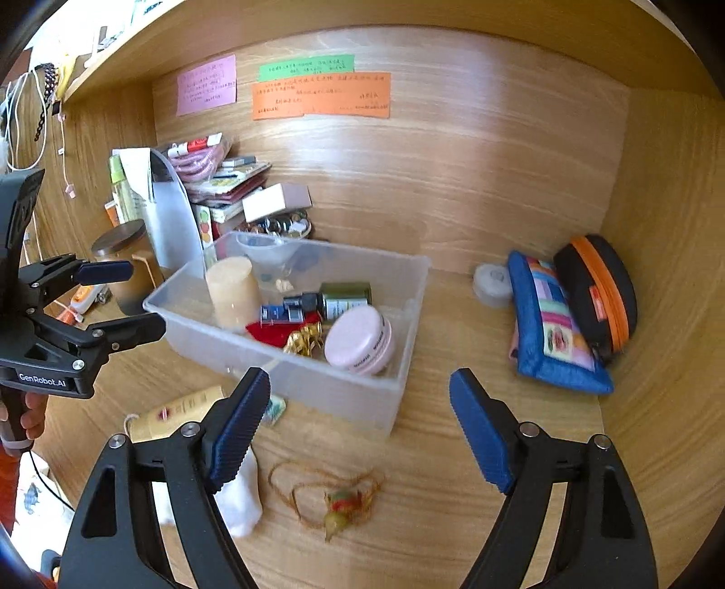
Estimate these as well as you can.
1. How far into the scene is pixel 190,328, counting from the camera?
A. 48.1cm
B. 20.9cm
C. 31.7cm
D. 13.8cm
B.
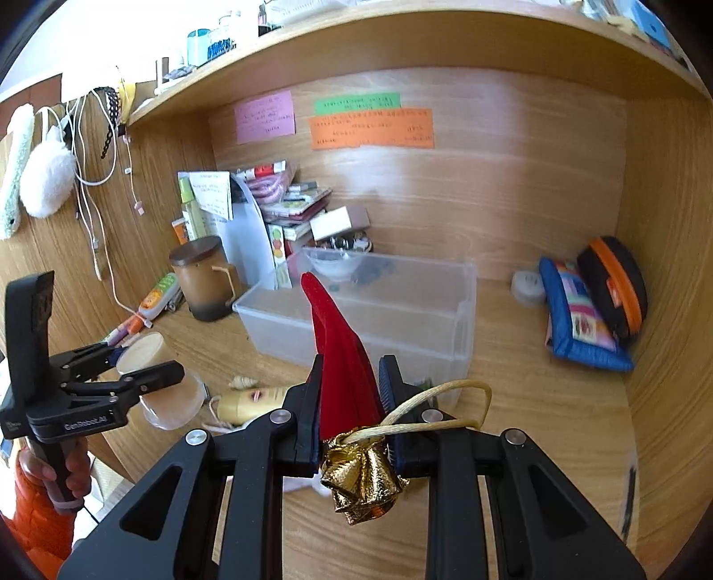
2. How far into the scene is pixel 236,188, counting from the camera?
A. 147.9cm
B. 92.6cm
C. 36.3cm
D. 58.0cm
C.
